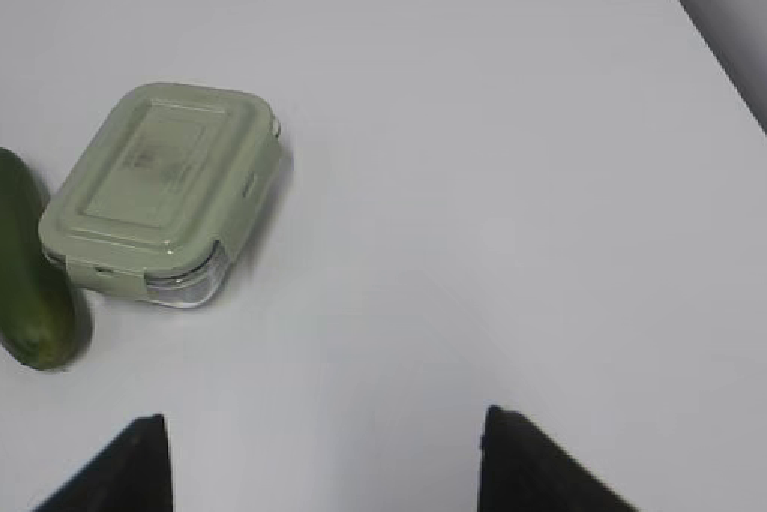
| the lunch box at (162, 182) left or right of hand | Left. |
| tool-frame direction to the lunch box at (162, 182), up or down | Down. |
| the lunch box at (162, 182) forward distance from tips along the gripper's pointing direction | 31 cm. |
